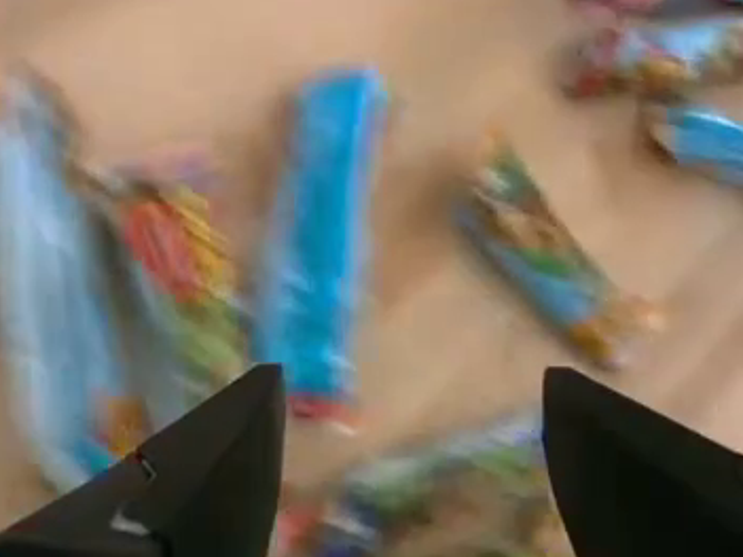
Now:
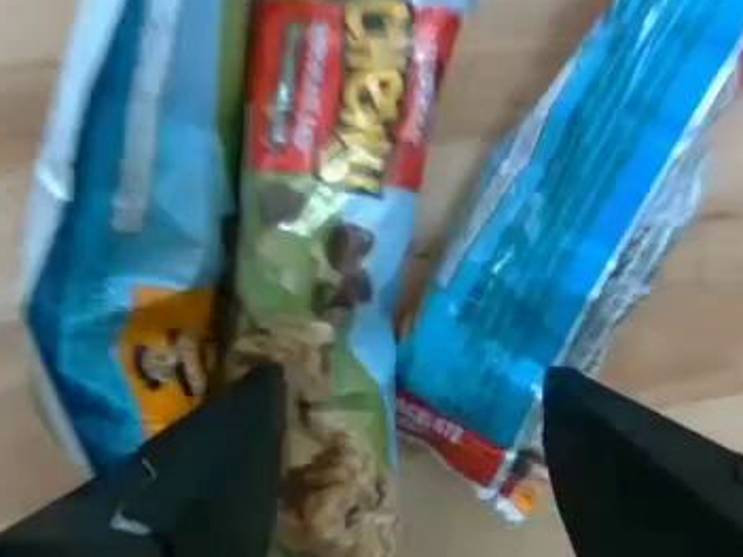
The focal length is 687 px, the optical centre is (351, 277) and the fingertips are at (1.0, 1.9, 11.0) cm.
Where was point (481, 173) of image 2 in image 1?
[258, 250]
